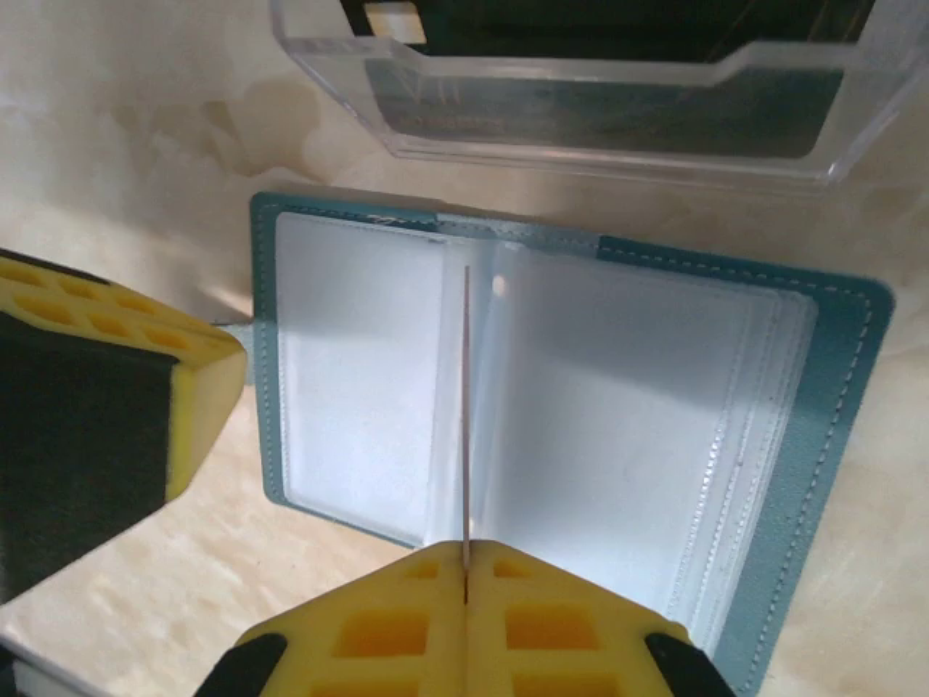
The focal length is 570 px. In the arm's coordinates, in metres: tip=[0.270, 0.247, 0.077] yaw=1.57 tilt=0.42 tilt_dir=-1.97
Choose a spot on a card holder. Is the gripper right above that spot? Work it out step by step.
Card holder: pixel (624, 421)
Going straight down, the gripper lands at: (557, 425)
Gap right in the picture ≈ 0.017 m
Gap up in the picture ≈ 0.003 m
Picture right, in the arm's axes = (cos(yaw), sin(yaw)) = (cos(1.57), sin(1.57)) = (0.001, 1.000)
Picture up, in the arm's axes = (-sin(yaw), cos(yaw)) = (-1.000, 0.001)
Move = gap right × picture right + gap up × picture up = 0.017 × (0.001, 1.000) + 0.003 × (-1.000, 0.001) = (-0.003, 0.017) m
Goal = tip + move = (0.270, 0.247) + (-0.003, 0.017) = (0.267, 0.264) m
Length of the move = √((-0.003)² + 0.017²) = 0.017 m
Lined up (within 0.02 m)? 0.017 < 0.02, so yes
